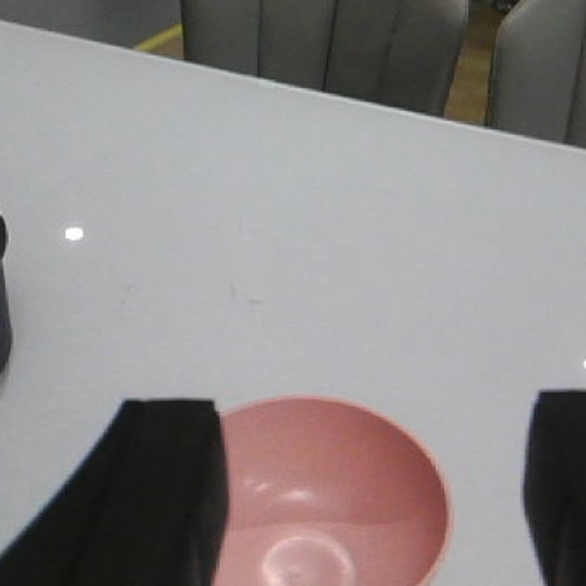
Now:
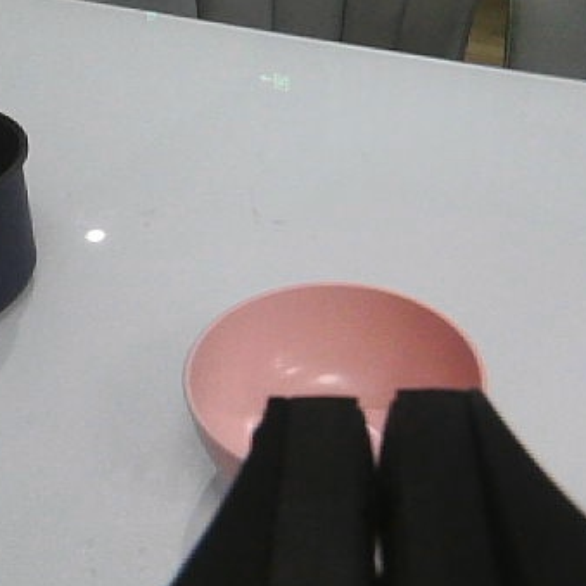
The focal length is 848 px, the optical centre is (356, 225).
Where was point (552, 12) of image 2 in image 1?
[536, 58]
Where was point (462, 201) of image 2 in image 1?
[438, 281]
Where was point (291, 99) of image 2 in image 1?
[273, 157]
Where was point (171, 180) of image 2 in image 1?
[151, 250]
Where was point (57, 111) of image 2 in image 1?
[39, 165]
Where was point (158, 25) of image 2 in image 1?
[143, 65]
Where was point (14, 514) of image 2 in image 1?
out of view
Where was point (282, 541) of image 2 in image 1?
on the gripper
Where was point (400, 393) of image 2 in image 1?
on the gripper
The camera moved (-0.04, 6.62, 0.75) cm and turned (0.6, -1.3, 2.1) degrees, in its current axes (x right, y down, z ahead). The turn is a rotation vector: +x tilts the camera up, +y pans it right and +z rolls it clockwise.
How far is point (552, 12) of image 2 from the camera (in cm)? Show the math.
Same point in image 1: (536, 58)
Lens distortion: small
Without the rotation = (536, 58) rotated by (-0.6, 1.3, -2.1) degrees = (550, 60)
Shift in y = 60 - 12 = 48 px
Pixels from centre = 60 - 225 = -165 px
Depth = (focal length * move down - pixels from centre * move ahead) / shift = (848 * 6.62 - (-165) * 0.75) / 48 = (5613.76 - (-123.75)) / 48 = 5737.51 / 48 = 119.5 cm
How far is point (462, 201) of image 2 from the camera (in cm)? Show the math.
Same point in image 1: (438, 281)
Lens distortion: small
Without the rotation = (438, 281) rotated by (-0.6, 1.3, -2.1) degrees = (460, 287)
Shift in y = 287 - 201 = 86 px
Pixels from centre = 287 - 225 = 62 px
Depth = (focal length * move down - pixels from centre * move ahead) / shift = (848 * 6.62 - 62 * 0.75) / 86 = (5613.76 - 46.5) / 86 = 5567.26 / 86 = 64.7 cm
